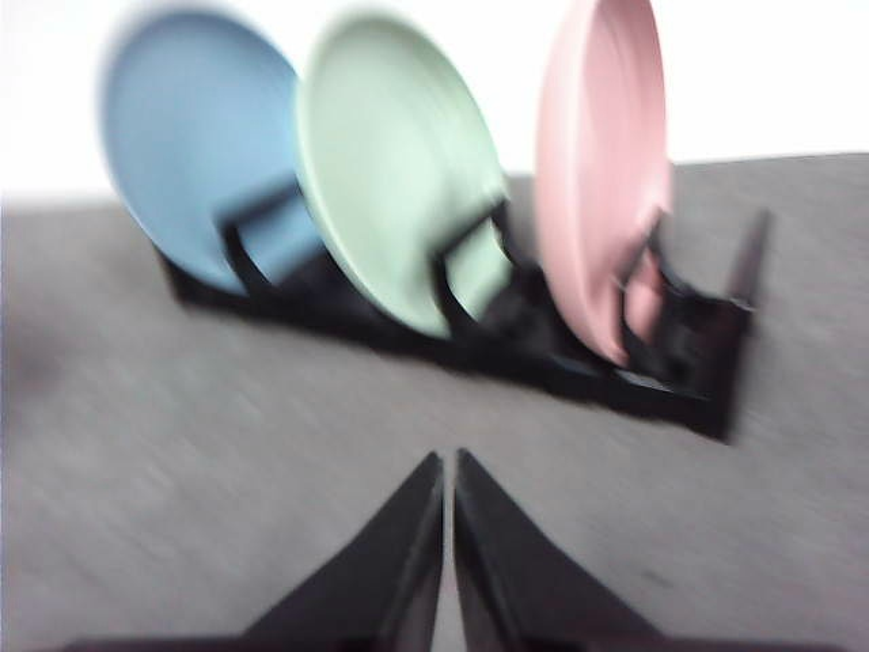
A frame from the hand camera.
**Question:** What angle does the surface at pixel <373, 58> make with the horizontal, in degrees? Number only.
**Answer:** 85

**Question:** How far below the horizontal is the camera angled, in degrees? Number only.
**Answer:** 30

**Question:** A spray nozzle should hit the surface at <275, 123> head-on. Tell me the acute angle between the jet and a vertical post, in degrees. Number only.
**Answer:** 77

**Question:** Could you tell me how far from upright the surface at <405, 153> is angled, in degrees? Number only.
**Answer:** 18

